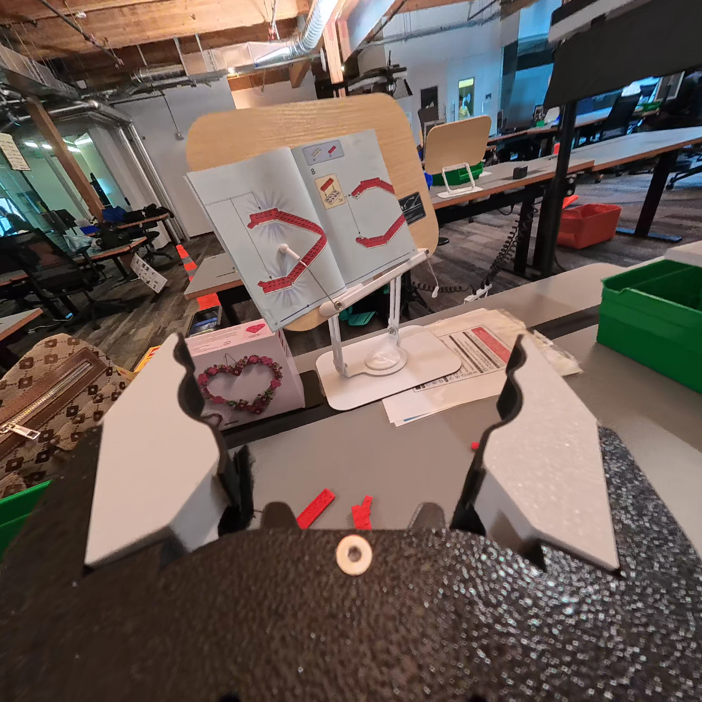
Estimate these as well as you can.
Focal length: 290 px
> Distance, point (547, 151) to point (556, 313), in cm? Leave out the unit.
566
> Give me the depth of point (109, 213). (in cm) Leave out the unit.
441
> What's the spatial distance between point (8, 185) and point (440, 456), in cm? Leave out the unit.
737
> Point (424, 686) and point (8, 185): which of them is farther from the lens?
point (8, 185)
